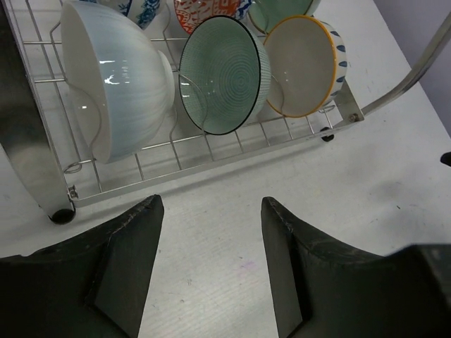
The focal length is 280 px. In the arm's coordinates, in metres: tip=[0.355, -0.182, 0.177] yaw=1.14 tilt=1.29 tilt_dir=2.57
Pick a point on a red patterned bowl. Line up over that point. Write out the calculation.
Red patterned bowl: pixel (193, 12)
Going straight down, the gripper lands at: (150, 239)
Error right in the picture ≈ 0.015 m
Error up in the picture ≈ 0.268 m
Picture right, in the arm's axes = (cos(yaw), sin(yaw)) = (cos(1.14), sin(1.14)) = (0.418, 0.909)
Picture up, in the arm's axes = (-sin(yaw), cos(yaw)) = (-0.909, 0.418)
Move = error right × picture right + error up × picture up = 0.015 × (0.418, 0.909) + 0.268 × (-0.909, 0.418) = (-0.237, 0.126) m
Goal = tip + move = (0.355, -0.182) + (-0.237, 0.126) = (0.118, -0.056) m
Distance to move = √((-0.237)² + 0.126²) = 0.268 m
Already lined up (within 0.02 m)? 0.268 ≥ 0.02, so no
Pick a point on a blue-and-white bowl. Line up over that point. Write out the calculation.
Blue-and-white bowl: pixel (141, 12)
Going straight down, the gripper lands at: (150, 239)
Error right in the picture ≈ -0.047 m
Error up in the picture ≈ 0.176 m
Picture right, in the arm's axes = (cos(yaw), sin(yaw)) = (cos(1.14), sin(1.14)) = (0.418, 0.909)
Picture up, in the arm's axes = (-sin(yaw), cos(yaw)) = (-0.909, 0.418)
Move = error right × picture right + error up × picture up = -0.047 × (0.418, 0.909) + 0.176 × (-0.909, 0.418) = (-0.180, 0.031) m
Goal = tip + move = (0.355, -0.182) + (-0.180, 0.031) = (0.175, -0.151) m
Distance to move = √((-0.180)² + 0.031²) = 0.183 m
Already lined up (within 0.02 m)? 0.183 ≥ 0.02, so no
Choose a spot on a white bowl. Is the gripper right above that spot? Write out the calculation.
White bowl: pixel (306, 51)
Going straight down, the gripper lands at: (150, 239)
Error right in the picture ≈ 0.126 m
Error up in the picture ≈ 0.193 m
Picture right, in the arm's axes = (cos(yaw), sin(yaw)) = (cos(1.14), sin(1.14)) = (0.418, 0.909)
Picture up, in the arm's axes = (-sin(yaw), cos(yaw)) = (-0.909, 0.418)
Move = error right × picture right + error up × picture up = 0.126 × (0.418, 0.909) + 0.193 × (-0.909, 0.418) = (-0.123, 0.195) m
Goal = tip + move = (0.355, -0.182) + (-0.123, 0.195) = (0.232, 0.013) m
Distance to move = √((-0.123)² + 0.195²) = 0.231 m
Lined up (within 0.02 m)? 0.231 ≥ 0.02, so no
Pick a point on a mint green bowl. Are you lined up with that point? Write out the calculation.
Mint green bowl: pixel (224, 77)
Going straight down, the gripper lands at: (150, 239)
Error right in the picture ≈ 0.040 m
Error up in the picture ≈ 0.149 m
Picture right, in the arm's axes = (cos(yaw), sin(yaw)) = (cos(1.14), sin(1.14)) = (0.418, 0.909)
Picture up, in the arm's axes = (-sin(yaw), cos(yaw)) = (-0.909, 0.418)
Move = error right × picture right + error up × picture up = 0.040 × (0.418, 0.909) + 0.149 × (-0.909, 0.418) = (-0.119, 0.099) m
Goal = tip + move = (0.355, -0.182) + (-0.119, 0.099) = (0.236, -0.083) m
Distance to move = √((-0.119)² + 0.099²) = 0.155 m
Lined up (within 0.02 m)? 0.155 ≥ 0.02, so no
